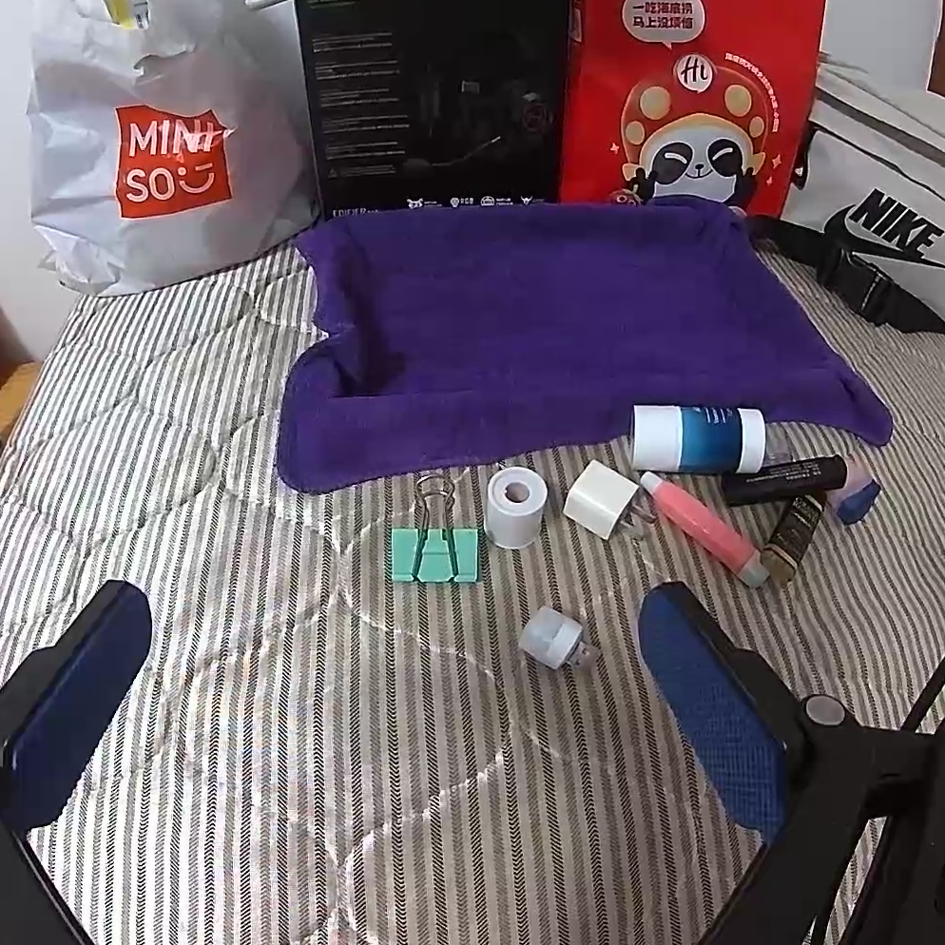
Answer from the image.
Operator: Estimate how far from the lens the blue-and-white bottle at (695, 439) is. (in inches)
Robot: 10.9 inches
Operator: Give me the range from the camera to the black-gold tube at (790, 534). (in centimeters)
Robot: 24.9 centimeters
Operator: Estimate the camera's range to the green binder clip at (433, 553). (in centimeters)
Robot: 27.8 centimeters
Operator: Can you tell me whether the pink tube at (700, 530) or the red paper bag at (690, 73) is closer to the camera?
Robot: the pink tube
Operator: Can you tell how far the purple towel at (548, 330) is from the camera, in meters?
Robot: 0.383 meters
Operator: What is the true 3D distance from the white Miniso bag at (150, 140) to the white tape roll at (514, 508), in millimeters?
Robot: 343 millimeters
